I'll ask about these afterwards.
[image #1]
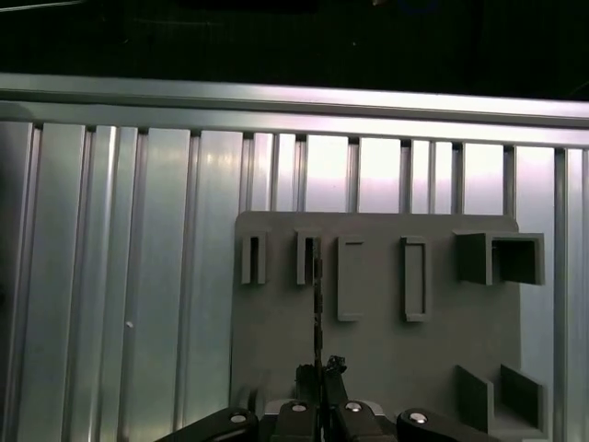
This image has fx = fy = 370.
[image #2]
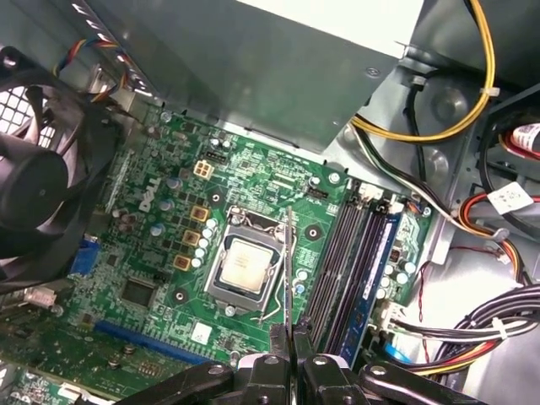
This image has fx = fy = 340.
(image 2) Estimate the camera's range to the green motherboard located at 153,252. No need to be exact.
About 24 cm.
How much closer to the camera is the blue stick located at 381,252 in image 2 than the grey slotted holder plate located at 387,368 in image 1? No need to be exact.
4 cm.
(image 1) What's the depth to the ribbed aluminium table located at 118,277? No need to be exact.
About 26 cm.
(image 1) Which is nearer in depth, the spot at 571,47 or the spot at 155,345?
The spot at 155,345.
